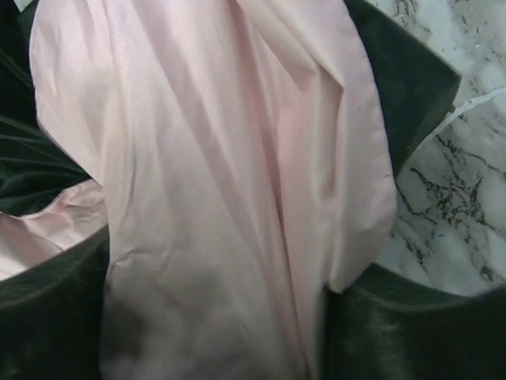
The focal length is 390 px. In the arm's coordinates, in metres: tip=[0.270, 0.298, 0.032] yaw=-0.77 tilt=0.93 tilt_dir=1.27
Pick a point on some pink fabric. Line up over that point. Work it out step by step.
Pink fabric: at (208, 98)
Going straight down, the gripper lands at: (239, 209)
Offset right in the image ≈ 0.032 m, ignoring height (the point only appears left of the landing spot because of the viewpoint)
Offset up in the image ≈ 0.038 m
Image right, in the arm's axes = (cos(yaw), sin(yaw)) = (cos(-0.77), sin(-0.77)) = (0.718, -0.696)
Image up, in the arm's axes = (-sin(yaw), cos(yaw)) = (0.696, 0.718)
Move = offset right * image right + offset up * image up = 0.032 * (0.718, -0.696) + 0.038 * (0.696, 0.718) = (0.049, 0.005) m
Target = tip + move = (0.270, 0.298) + (0.049, 0.005) = (0.319, 0.303) m
Distance to move = sqrt(0.049^2 + 0.005^2) = 0.049 m
Lined up already (within 0.02 m)? 0.049 >= 0.02, so no
